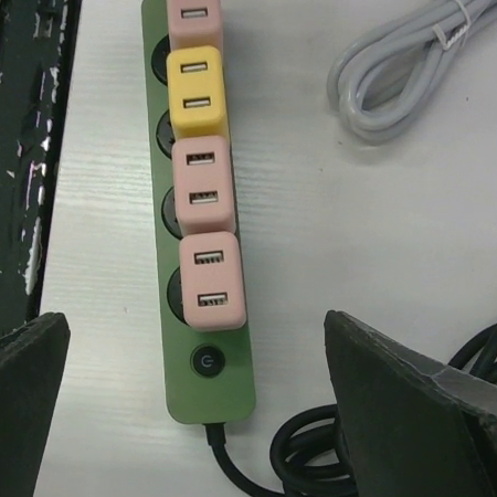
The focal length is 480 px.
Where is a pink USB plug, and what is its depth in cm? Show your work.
Location: (201, 27)
Opposite edges: (168, 26), (222, 26)
Span in pixels = 222 − 168 = 54 px
Physical span ≈ 2.5 cm
Depth = focal length × physical span ÷ span in pixels = 480 × 2.5 ÷ 54 = 22.2 cm
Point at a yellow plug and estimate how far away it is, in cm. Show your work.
Location: (194, 63)
Opposite edges: (192, 47), (200, 136)
Span in pixels = √((200 − 192)² + (136 − 47)²) = 89 px
Physical span ≈ 4.2 cm
Depth = focal length × physical span ÷ span in pixels = 480 × 4.2 ÷ 89 = 22.7 cm
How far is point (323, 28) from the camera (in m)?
0.300
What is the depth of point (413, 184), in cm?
27.9
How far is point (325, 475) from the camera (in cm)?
23.7
